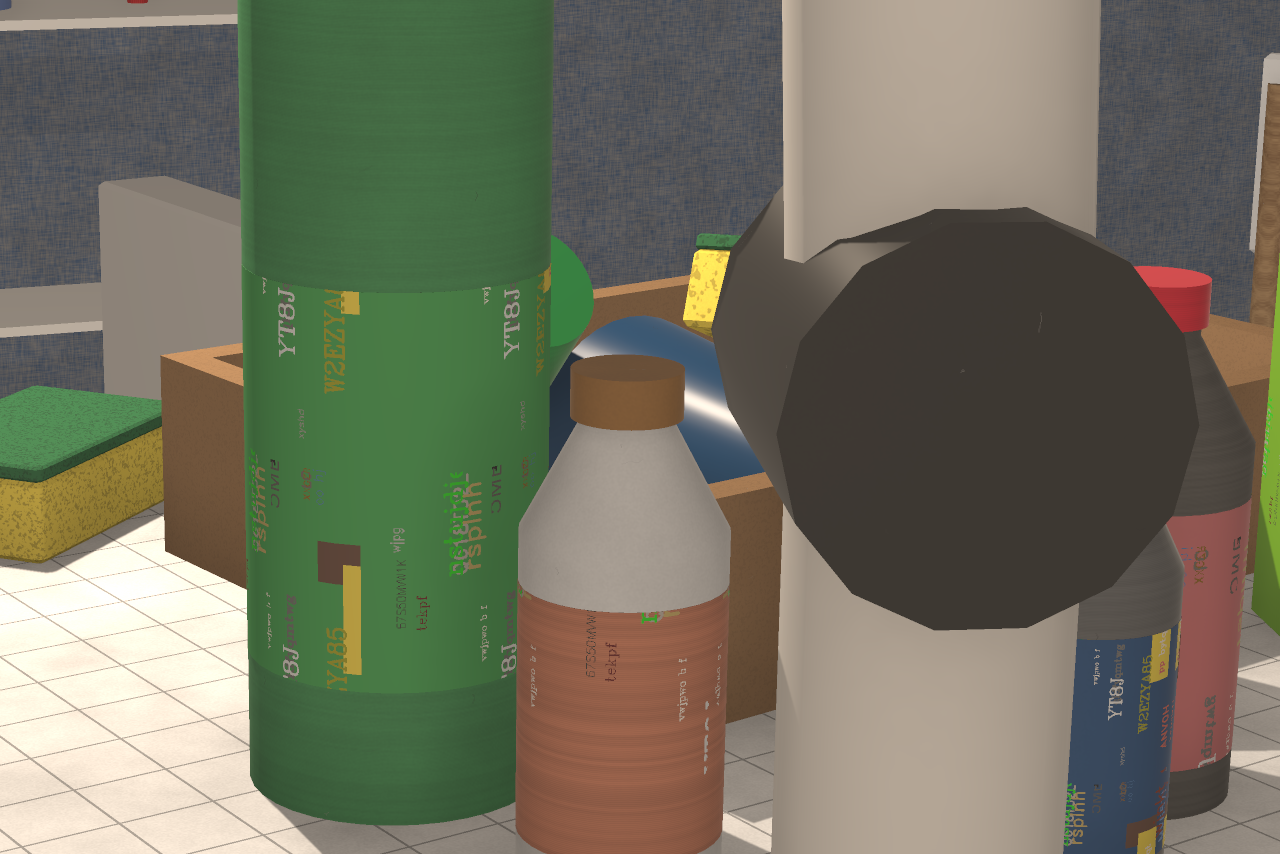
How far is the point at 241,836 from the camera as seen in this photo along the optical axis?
787mm

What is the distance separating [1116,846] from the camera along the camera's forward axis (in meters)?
0.739

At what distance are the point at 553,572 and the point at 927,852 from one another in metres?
0.162

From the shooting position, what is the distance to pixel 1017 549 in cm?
56.2

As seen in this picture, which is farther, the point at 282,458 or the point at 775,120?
the point at 775,120

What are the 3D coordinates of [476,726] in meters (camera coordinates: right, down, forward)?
(-0.047, 0.085, 0.797)

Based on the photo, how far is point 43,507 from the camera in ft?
3.338

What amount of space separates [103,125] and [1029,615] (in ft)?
8.950

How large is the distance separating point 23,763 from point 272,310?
16.9 cm

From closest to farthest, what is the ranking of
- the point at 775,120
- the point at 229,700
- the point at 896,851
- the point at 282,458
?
the point at 896,851 < the point at 282,458 < the point at 229,700 < the point at 775,120

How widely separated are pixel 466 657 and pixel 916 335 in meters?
0.275

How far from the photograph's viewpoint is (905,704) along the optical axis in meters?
0.585

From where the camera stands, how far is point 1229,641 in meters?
0.808

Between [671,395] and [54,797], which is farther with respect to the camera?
[54,797]

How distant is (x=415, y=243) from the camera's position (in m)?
0.754

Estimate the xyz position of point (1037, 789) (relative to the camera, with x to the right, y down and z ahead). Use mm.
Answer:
(85, 78, 599)

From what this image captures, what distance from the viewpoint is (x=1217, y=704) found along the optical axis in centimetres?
81.1
